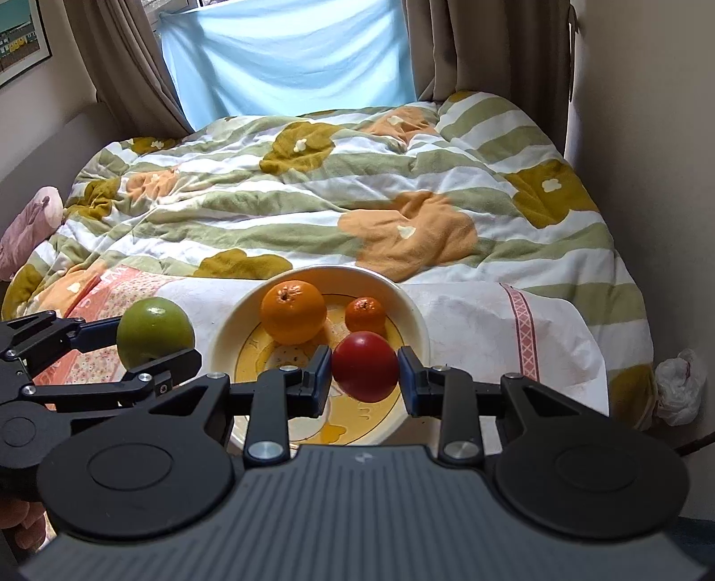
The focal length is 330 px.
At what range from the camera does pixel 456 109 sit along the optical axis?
3.069 feet

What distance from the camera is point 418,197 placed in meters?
0.71

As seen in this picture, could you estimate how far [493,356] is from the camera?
0.896 ft

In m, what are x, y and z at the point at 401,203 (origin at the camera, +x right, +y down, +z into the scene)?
(0.088, -0.158, 0.720)

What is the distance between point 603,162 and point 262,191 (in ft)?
3.38

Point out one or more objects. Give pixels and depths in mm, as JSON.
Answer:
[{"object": "white cloth", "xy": [469, 331], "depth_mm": 295}, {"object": "red fruit", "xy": [365, 367], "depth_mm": 128}]

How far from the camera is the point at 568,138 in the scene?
40.25 inches

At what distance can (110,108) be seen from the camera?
117.4cm

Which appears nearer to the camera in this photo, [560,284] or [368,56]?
[560,284]

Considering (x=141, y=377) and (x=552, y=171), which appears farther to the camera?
(x=552, y=171)

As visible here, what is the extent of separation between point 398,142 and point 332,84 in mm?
634

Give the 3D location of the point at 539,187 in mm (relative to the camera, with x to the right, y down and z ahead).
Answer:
(412, -202, 676)

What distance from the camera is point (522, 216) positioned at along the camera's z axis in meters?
0.63

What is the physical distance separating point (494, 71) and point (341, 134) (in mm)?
583

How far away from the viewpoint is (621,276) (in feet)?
1.50

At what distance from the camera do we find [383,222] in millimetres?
675

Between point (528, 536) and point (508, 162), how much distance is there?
90.3 centimetres

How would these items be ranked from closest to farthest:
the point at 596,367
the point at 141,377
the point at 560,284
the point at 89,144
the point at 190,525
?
the point at 190,525 < the point at 141,377 < the point at 596,367 < the point at 560,284 < the point at 89,144
